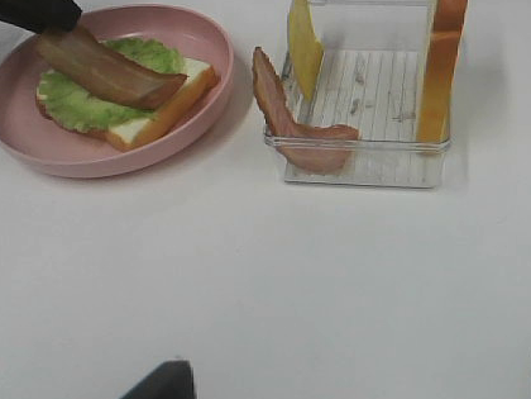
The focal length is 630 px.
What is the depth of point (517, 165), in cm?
48.2
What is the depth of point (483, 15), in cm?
60.9
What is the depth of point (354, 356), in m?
0.39
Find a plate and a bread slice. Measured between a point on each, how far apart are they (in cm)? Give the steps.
Plate: at (56, 151), depth ≈ 50.5 cm
Bread slice: at (132, 134), depth ≈ 48.8 cm
Gap in the image plane ≈ 6.6 cm
Depth gap = 50.5 − 48.8 = 1.7 cm
Total distance = √(gap in the image plane² + depth gap²) = √(6.6² + 1.7²) = 6.8 cm
